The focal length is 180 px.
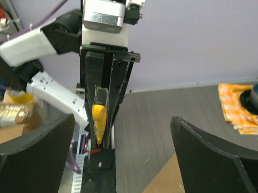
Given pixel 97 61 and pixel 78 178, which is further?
pixel 78 178

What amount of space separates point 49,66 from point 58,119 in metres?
0.700

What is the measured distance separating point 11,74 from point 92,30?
338mm

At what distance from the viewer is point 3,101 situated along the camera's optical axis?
67.5 centimetres

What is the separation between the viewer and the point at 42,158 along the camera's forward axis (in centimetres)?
9.2

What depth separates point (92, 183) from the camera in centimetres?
51.3

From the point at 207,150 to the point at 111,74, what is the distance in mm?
161

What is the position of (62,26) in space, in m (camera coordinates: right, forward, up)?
(-0.111, 0.294, 0.118)

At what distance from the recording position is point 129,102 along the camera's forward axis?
74.1 centimetres

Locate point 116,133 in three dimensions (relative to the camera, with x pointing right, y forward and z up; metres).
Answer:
(-0.046, 0.636, -0.132)

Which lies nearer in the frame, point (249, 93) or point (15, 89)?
point (15, 89)

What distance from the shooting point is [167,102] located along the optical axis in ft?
2.387

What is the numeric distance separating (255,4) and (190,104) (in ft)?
1.351

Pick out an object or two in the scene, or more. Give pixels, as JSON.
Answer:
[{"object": "cutter", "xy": [98, 118]}]

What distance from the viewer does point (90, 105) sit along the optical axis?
0.763 feet

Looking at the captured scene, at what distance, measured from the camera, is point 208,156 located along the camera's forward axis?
0.083m

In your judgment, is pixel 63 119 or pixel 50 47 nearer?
pixel 63 119

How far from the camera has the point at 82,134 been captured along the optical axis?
63.9cm
